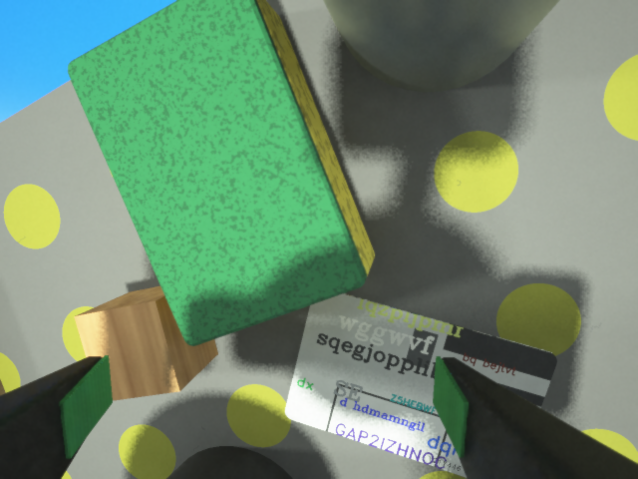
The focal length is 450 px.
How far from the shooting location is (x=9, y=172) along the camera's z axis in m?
0.183

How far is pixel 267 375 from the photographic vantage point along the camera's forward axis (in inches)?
6.86

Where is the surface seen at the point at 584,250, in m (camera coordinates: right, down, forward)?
(0.086, 0.004, 0.146)

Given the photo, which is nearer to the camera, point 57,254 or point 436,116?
point 436,116

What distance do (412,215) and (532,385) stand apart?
0.071 meters

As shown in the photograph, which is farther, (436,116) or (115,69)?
(436,116)

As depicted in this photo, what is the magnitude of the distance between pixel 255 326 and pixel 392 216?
6.6cm

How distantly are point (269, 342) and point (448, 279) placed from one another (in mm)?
70

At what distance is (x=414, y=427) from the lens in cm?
16.5

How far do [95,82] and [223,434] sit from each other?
13.6 cm

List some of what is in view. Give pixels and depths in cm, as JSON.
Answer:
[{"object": "card", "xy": [391, 375], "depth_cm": 16.4}, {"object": "sponge", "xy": [223, 165], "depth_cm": 12.5}, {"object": "cube", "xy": [142, 344], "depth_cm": 14.7}]

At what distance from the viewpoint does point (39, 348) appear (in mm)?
193

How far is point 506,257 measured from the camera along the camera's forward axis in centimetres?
15.1

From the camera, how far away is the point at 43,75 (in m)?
0.174

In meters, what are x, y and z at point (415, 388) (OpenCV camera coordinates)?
(0.035, 0.054, 0.163)

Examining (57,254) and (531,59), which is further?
(57,254)

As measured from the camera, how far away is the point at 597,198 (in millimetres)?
143

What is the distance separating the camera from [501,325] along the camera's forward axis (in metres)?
0.154
